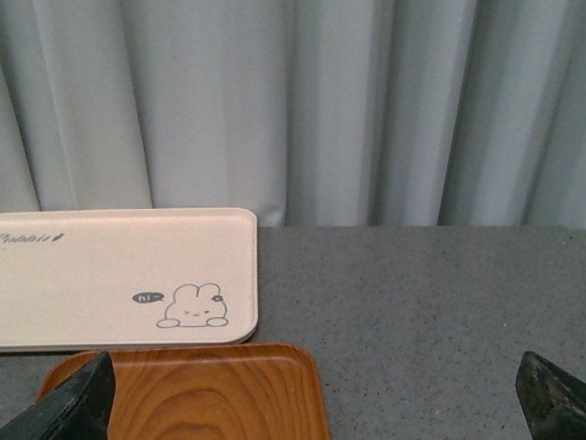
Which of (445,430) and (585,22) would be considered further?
(585,22)

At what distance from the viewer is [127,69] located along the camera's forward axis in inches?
21.86

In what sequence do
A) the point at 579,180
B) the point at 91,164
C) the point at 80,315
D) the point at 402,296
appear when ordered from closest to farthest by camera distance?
the point at 80,315 < the point at 402,296 < the point at 91,164 < the point at 579,180

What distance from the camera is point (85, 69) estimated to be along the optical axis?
53.8cm

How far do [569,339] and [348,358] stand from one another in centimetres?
21.0

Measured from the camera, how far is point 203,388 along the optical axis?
388 mm

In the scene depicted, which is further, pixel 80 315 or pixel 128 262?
pixel 128 262

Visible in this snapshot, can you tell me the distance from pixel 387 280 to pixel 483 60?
0.953ft

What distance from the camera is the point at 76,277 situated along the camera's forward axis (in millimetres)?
532

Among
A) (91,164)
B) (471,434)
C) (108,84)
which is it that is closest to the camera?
(471,434)

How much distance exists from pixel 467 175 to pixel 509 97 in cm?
10.9

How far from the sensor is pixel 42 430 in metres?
0.071

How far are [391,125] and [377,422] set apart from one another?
383 mm

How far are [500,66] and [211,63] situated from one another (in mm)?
338

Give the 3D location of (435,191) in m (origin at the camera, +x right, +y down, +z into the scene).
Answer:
(0.184, -0.036, 0.648)

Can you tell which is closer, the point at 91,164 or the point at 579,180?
the point at 91,164

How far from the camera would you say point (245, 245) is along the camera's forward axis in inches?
23.58

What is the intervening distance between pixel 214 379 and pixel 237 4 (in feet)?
1.249

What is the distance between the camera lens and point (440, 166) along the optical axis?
0.634m

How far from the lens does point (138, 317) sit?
47.4cm

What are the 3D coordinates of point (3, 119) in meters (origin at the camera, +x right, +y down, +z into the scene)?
(-0.346, -0.120, 0.571)

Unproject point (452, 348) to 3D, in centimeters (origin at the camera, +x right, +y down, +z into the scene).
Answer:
(14.5, 11.7, 44.5)

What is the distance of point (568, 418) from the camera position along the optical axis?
84 millimetres
